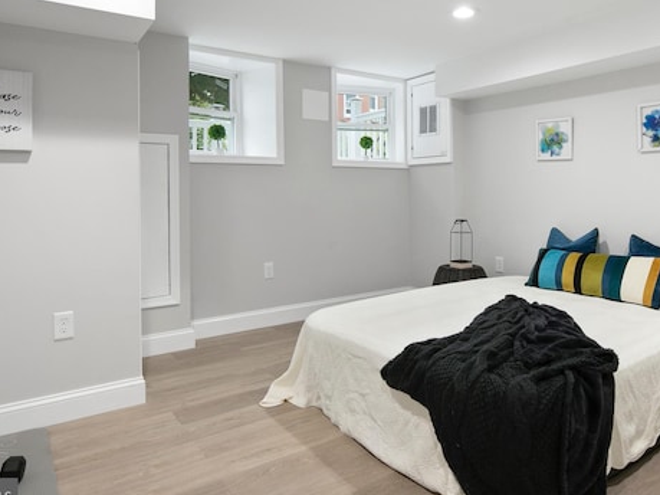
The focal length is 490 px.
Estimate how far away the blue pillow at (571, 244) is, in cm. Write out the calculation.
Opposite edges: (546, 240), (599, 240)
Real size ≈ 38.2 cm
Apparent size = 599 - 546 = 53 px
Distance = focal length * real size / apparent size = 490 * 38.2 / 53 = 353.2 cm
